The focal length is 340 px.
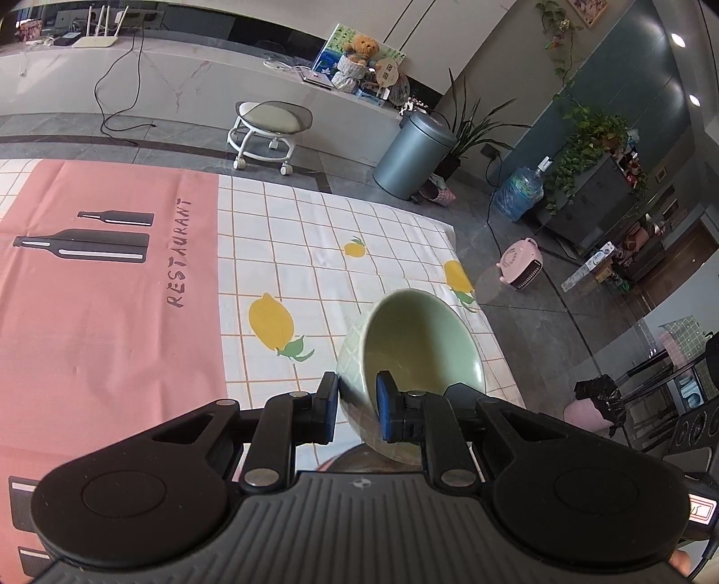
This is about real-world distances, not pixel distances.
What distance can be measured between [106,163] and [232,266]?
0.848 ft

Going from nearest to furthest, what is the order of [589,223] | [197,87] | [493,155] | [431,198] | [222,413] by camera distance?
1. [222,413]
2. [197,87]
3. [431,198]
4. [493,155]
5. [589,223]

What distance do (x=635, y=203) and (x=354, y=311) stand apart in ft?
11.780

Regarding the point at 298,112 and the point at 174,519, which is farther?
the point at 298,112

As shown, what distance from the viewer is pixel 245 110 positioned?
102.3 cm

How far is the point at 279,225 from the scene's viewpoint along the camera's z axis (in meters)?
0.428

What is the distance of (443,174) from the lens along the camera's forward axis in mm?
1770

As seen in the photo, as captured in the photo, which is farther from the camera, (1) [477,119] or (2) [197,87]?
(1) [477,119]

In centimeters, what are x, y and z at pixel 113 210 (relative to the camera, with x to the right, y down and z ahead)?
(-29.0, -10.5, 30.4)

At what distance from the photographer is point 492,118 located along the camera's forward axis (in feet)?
5.371

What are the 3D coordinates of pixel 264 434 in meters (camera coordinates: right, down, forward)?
(-0.024, 0.033, 0.077)

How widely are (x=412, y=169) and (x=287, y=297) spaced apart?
1271mm

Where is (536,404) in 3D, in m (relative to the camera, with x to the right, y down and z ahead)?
(0.689, 0.409, 1.139)

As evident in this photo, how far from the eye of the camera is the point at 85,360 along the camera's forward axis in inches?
8.24

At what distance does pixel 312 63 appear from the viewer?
1.323 m

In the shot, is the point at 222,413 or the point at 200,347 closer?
the point at 222,413

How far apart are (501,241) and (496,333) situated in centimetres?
87.9

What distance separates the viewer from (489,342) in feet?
1.650

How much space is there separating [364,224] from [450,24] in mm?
1521

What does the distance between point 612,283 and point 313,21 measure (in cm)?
418.7

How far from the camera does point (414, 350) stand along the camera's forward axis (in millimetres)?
204

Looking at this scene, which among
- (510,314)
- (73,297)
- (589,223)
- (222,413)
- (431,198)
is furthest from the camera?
(589,223)

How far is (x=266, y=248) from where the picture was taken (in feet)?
1.279
